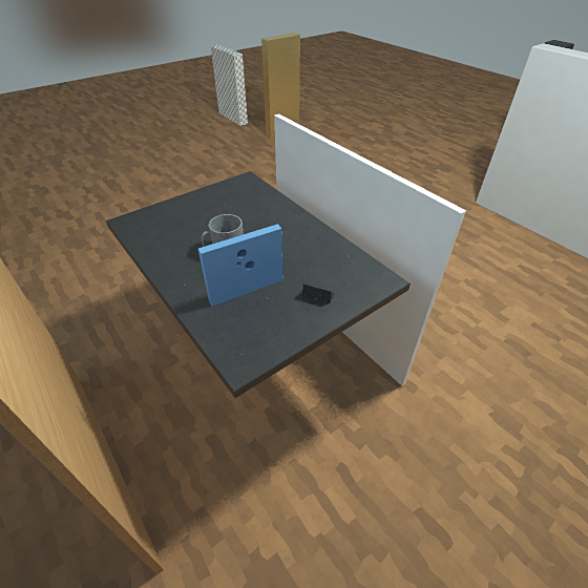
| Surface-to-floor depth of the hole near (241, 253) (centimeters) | 2 cm |
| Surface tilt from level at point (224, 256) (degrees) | 90 degrees |
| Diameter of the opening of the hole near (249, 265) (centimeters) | 3 cm |
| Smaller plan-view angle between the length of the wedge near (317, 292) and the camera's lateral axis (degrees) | 21 degrees |
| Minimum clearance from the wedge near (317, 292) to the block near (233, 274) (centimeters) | 7 cm |
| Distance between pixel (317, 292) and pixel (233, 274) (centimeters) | 22 cm |
